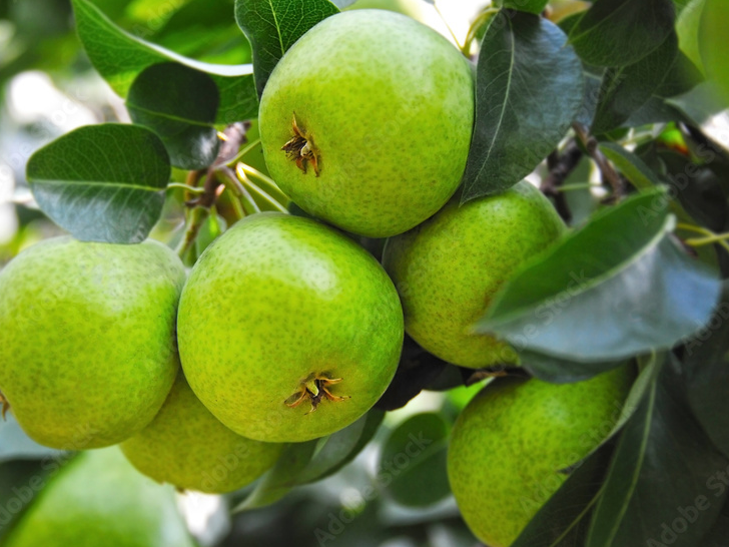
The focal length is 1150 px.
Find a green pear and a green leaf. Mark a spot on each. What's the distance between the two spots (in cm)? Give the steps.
Green pear: at (369, 122), depth ≈ 36.8 cm
Green leaf: at (607, 289), depth ≈ 32.2 cm
Gap across the image ≈ 8.3 cm
Depth gap = 36.8 - 32.2 = 4.6 cm
Total distance = sqrt(gap across the image^2 + depth gap^2) = sqrt(8.3^2 + 4.6^2) = 9.5 cm
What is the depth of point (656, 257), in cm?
33.5
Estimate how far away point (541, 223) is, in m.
0.395
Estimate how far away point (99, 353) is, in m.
0.397
